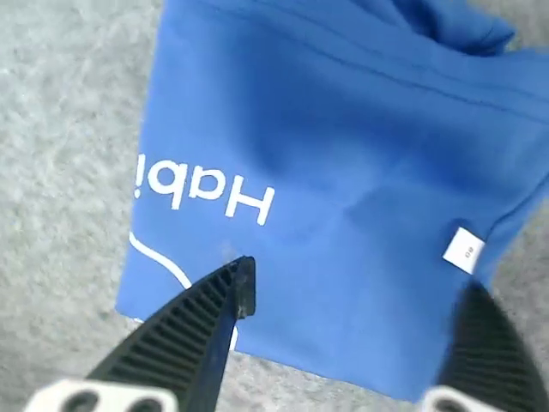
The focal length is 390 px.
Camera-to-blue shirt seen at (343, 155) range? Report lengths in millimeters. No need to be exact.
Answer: 165 mm
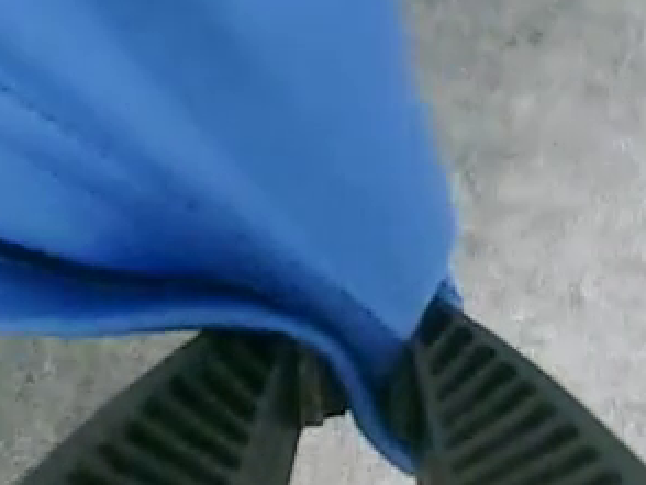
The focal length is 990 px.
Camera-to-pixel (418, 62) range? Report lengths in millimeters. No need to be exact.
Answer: 272 mm
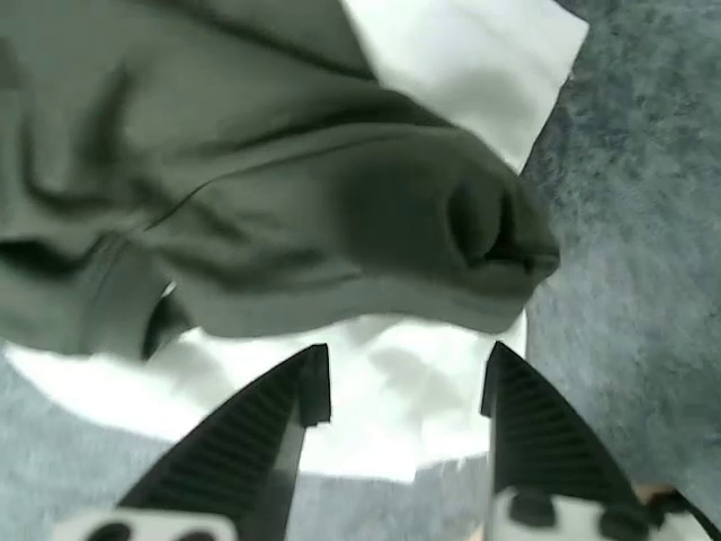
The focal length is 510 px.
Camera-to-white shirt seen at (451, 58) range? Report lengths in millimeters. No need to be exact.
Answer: 157 mm
